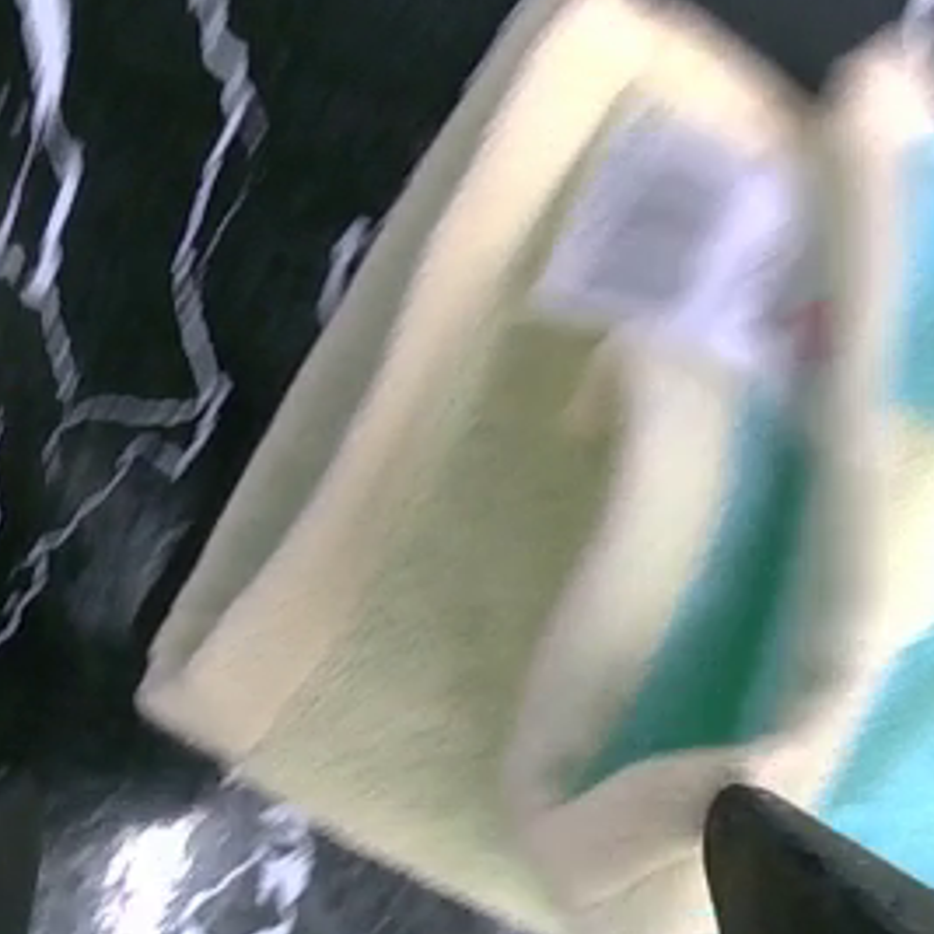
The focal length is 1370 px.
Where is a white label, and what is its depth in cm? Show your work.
Location: (676, 243)
Opposite edges: (576, 207), (788, 267)
Span in the image = √((788 - 576)² + (267 - 207)²) = 220 px
True span ≈ 3.1 cm
Depth = focal length × true span / span in the image = 1370 × 3.1 / 220 = 19.3 cm
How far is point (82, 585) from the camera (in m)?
0.189
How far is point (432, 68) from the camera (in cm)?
18.8
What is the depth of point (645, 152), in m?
0.182
